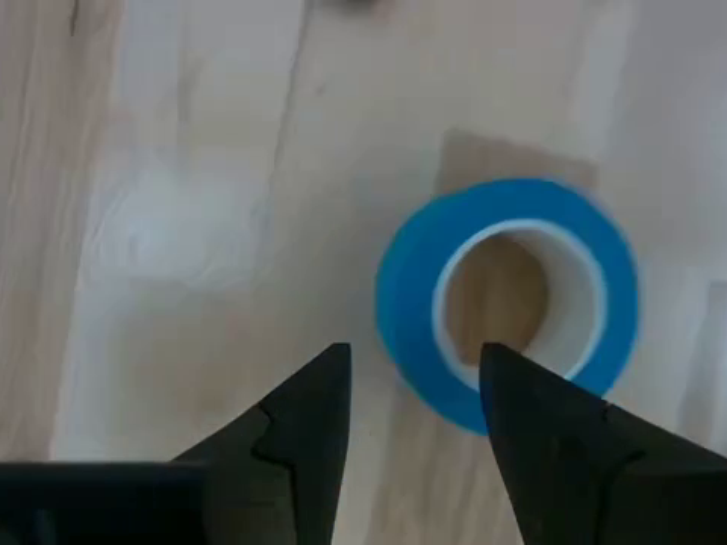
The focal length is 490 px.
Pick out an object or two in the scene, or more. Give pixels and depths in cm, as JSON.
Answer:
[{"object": "tape", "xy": [508, 297], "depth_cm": 13.9}]

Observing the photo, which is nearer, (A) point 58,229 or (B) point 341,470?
(B) point 341,470

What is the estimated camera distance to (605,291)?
11.5 centimetres

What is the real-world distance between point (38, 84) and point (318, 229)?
0.077 m

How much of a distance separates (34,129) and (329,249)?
0.078 m

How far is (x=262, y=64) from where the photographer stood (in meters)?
0.127

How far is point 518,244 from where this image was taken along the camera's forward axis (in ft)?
0.451

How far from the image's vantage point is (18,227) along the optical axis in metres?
0.123

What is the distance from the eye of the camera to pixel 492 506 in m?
0.143

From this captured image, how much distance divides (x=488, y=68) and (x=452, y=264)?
0.060 m

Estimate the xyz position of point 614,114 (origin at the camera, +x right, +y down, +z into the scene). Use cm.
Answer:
(7.3, -4.6, 14.0)

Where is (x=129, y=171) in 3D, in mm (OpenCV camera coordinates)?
(-59, -25, 125)

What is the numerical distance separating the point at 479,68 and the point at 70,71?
0.105m

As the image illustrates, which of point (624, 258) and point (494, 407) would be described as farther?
point (624, 258)

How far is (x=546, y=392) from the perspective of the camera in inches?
3.09

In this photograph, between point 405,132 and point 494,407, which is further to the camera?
point 405,132

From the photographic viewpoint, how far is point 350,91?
131 mm

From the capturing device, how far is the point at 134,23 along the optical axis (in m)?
0.123
